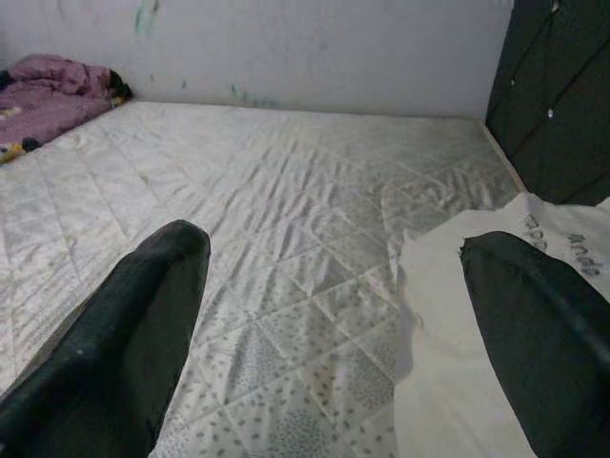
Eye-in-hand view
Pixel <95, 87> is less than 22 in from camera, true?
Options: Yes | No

No

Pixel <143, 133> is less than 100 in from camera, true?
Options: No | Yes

Yes

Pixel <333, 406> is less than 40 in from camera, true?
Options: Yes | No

Yes

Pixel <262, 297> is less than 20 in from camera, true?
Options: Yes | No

No

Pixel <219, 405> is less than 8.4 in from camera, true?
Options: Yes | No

No

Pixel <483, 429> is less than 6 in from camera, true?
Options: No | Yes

No

